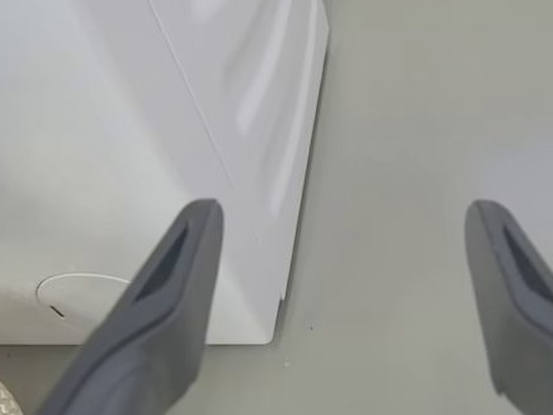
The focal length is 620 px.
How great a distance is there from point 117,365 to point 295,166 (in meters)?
0.476

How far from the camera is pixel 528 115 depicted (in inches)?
21.81

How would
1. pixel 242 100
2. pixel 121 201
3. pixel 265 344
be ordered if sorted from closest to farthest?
pixel 121 201 < pixel 242 100 < pixel 265 344

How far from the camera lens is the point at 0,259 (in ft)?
1.375

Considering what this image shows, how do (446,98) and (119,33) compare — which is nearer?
(119,33)

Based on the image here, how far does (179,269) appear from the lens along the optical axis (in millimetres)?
91

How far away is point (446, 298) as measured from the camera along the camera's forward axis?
1.536 ft

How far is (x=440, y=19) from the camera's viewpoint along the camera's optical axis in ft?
2.218

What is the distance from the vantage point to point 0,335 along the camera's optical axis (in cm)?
52.0

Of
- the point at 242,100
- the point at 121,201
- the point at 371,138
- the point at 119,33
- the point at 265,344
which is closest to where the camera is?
the point at 119,33

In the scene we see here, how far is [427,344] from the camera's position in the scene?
45.0cm

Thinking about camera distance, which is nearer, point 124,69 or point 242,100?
point 124,69

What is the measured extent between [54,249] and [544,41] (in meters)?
0.507

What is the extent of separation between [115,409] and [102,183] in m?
0.275

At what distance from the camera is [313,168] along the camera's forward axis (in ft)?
1.940

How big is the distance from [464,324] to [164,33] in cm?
29.5

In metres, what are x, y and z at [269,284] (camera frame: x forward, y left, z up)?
(0.467, 0.005, -0.055)

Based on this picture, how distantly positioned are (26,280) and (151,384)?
1.284 ft

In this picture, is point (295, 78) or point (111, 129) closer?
point (111, 129)

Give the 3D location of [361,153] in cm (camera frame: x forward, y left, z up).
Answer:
(58.5, -8.2, 5.3)

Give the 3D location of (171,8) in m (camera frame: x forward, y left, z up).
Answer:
(0.317, 0.055, 0.105)

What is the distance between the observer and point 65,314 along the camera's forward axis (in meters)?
0.472

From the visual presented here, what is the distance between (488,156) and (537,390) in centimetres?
49.0
